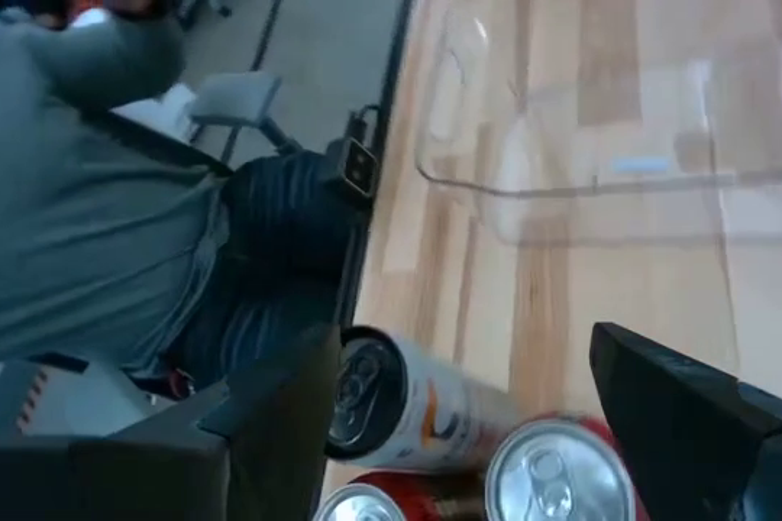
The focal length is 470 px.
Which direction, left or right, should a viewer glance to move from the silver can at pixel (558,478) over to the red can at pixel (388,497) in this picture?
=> left
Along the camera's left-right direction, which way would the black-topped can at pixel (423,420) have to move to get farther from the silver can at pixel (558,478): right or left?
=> left
